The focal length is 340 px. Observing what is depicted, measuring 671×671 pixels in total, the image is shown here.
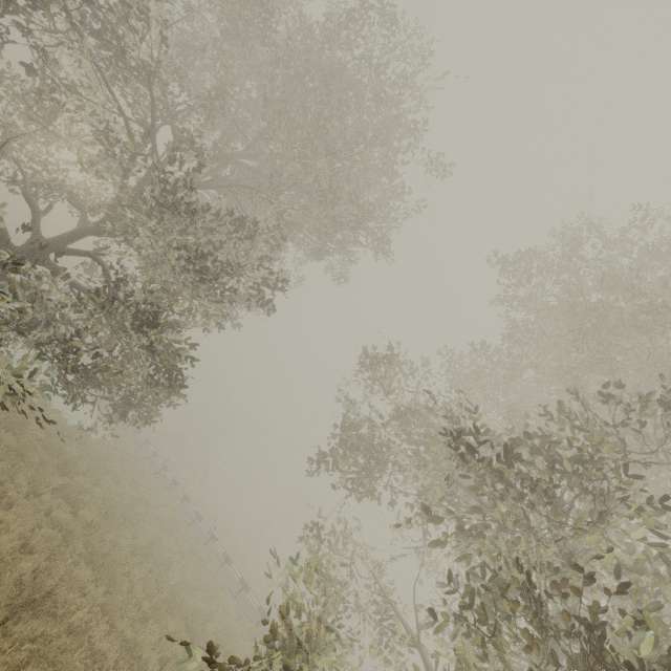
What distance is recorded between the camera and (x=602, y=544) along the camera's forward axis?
13.3ft

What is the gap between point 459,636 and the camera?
10.3 metres

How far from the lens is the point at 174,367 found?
732 cm

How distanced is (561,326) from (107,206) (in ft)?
39.9

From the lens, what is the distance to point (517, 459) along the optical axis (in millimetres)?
4582

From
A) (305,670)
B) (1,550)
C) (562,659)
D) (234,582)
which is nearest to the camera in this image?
(305,670)

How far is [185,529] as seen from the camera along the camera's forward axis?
63.9ft

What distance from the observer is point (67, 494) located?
10.2 meters

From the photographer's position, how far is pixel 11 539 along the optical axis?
608 cm

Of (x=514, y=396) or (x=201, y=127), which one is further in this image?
(x=514, y=396)

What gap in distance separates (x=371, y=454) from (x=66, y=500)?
9.29m

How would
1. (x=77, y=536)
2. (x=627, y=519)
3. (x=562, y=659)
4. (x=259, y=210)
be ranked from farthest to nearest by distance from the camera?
(x=259, y=210), (x=77, y=536), (x=562, y=659), (x=627, y=519)

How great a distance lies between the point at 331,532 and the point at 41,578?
23.2 feet

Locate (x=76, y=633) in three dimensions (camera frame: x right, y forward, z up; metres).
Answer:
(-4.97, 6.42, -5.71)

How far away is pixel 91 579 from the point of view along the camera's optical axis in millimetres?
7684

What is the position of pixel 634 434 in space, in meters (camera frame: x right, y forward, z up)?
(5.34, 5.98, -1.77)

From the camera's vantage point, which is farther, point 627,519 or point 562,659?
point 562,659

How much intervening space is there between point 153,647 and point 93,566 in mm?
2480

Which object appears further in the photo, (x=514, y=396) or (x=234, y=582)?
(x=234, y=582)

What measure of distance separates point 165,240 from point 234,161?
23.2 ft

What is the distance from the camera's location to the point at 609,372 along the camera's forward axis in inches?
357
